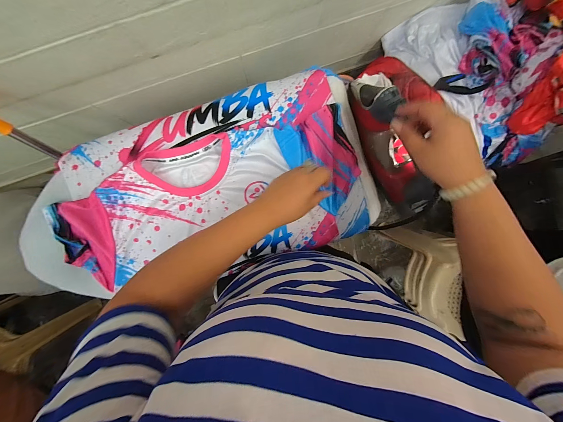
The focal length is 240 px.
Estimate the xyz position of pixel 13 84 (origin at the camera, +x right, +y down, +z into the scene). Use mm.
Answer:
(-518, -245, 462)

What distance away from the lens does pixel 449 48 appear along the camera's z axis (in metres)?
0.657

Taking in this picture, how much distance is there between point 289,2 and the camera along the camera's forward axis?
493 mm

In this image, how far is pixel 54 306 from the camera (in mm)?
1149

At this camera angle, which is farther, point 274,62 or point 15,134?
point 274,62

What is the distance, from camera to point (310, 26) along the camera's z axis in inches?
22.65

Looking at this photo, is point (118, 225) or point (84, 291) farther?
point (84, 291)

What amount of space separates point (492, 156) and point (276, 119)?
0.745m

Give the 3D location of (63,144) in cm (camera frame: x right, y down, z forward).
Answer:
(-63.0, -19.3, 69.2)

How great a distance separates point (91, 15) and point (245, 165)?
0.337 m

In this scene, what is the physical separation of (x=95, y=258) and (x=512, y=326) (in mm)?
657

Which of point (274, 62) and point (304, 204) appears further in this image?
point (274, 62)

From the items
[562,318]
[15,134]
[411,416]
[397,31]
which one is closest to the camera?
[411,416]

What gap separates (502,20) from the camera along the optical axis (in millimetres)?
584

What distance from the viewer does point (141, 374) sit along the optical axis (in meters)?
0.199

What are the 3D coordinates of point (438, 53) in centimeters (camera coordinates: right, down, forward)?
(43.0, -43.4, 65.7)

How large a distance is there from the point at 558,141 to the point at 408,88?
0.801 m

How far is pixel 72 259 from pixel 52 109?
0.383 m

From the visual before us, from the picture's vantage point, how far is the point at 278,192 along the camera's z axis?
1.124ft

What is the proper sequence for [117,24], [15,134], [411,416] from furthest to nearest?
[15,134] → [117,24] → [411,416]

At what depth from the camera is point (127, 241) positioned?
463 mm

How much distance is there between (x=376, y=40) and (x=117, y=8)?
710 millimetres

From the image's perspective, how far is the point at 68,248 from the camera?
18.36 inches
